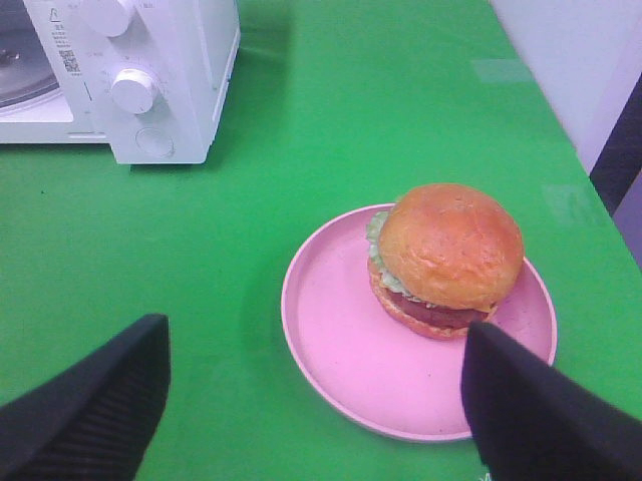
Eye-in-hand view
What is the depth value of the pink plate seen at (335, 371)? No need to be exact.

The camera is 37 centimeters from the pink plate seen at (335, 371).

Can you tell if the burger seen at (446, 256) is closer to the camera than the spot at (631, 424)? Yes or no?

no

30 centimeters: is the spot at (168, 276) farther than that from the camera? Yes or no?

yes

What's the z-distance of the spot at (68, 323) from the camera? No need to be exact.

It's 41 centimeters away.

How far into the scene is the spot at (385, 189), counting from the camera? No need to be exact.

The camera is 51 centimeters from the spot at (385, 189).

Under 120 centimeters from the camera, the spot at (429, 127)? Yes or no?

yes

